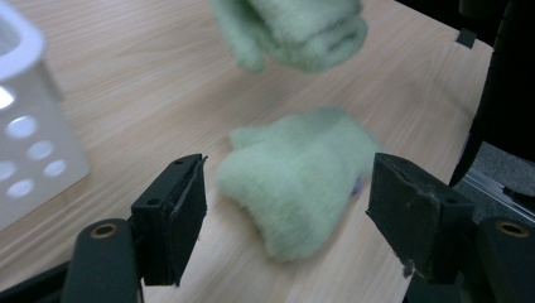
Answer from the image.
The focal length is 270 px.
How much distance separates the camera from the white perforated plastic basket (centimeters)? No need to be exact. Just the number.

12

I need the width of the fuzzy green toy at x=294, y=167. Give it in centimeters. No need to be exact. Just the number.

8

